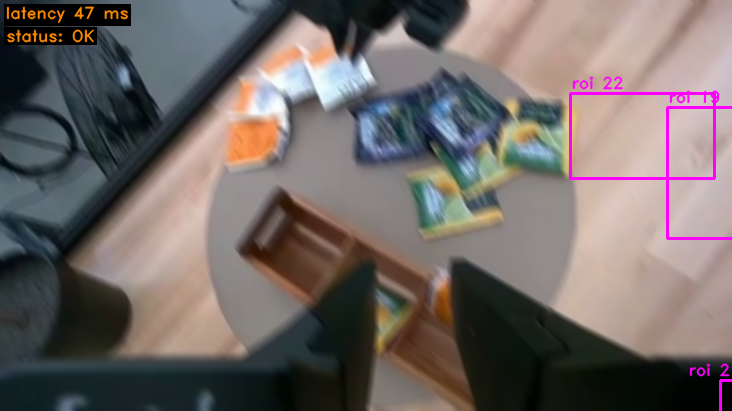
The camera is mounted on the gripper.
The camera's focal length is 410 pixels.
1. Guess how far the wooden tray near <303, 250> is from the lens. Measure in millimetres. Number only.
403
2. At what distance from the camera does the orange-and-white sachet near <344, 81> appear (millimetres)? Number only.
453
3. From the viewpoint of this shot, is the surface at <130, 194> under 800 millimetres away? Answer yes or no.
Yes
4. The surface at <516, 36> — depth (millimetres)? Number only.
430
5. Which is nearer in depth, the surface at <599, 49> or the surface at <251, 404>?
surface at <251, 404>
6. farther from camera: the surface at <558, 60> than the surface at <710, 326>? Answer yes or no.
Yes
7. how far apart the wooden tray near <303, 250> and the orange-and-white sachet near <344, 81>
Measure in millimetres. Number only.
194
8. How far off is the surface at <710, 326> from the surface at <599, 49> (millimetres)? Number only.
274
